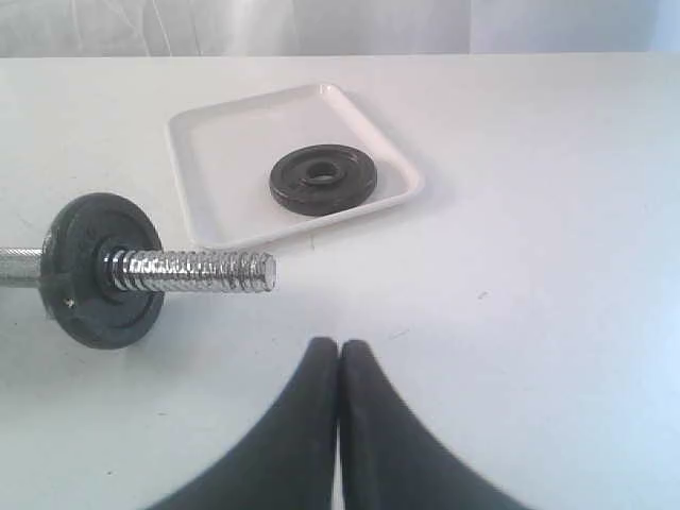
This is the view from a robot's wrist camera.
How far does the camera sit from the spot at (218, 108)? Around 558mm.
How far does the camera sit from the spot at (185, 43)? Around 769mm.
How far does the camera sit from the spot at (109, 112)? Around 591mm.
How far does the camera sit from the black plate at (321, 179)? Around 437mm.
